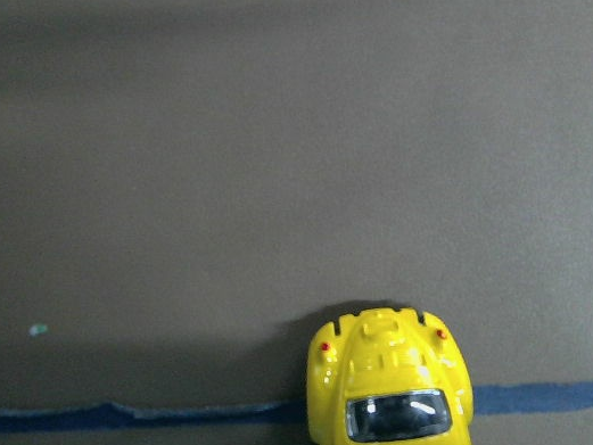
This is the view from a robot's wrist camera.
depth of the surface at (348, 8)
Answer in m. Answer: 0.155
I'm wondering how far the surface at (447, 311) is from the surface at (67, 147). Answer in m. Answer: 0.126
distance the surface at (230, 25) and the surface at (348, 8)
Answer in m. Answer: 0.036
Please estimate how far the surface at (39, 264) lies from the surface at (298, 82). Answer in m. Answer: 0.097
What depth would a depth sensor at the camera report for the surface at (447, 311) (m)? Answer: 0.163
Does the surface at (67, 147) sit beyond the 0.31 metres mark from the camera? (yes/no) Answer: No
Compute the depth of the surface at (24, 134) in camera coordinates. Answer in m. Answer: 0.161
The surface at (298, 82) is how far from the camera (m)? Answer: 0.158
